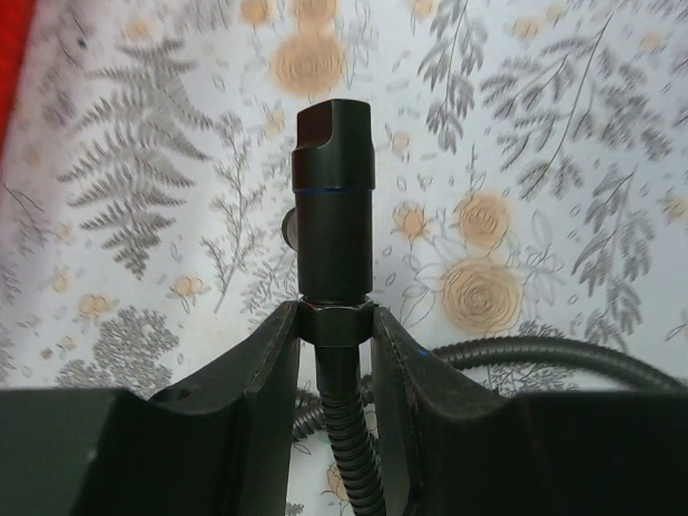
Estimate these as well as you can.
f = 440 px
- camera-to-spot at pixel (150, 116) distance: 27.4 cm
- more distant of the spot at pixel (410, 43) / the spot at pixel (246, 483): the spot at pixel (410, 43)
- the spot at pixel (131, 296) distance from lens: 25.2 cm
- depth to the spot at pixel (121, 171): 26.9 cm
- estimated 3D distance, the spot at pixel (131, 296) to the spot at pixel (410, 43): 22.3 cm
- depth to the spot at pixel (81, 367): 24.7 cm
